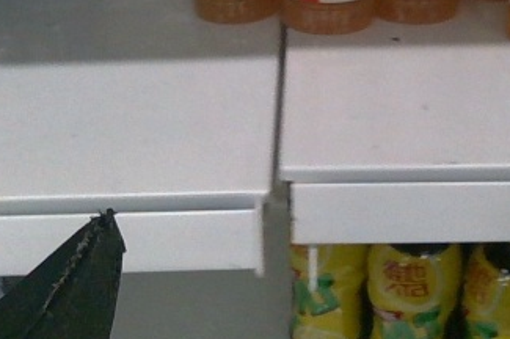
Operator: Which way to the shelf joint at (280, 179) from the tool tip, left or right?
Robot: left
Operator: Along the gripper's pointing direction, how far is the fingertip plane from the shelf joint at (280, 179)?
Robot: approximately 16.4 centimeters
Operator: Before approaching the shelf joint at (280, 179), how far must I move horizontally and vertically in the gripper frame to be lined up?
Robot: left 2.6 centimeters, then down 11.5 centimeters
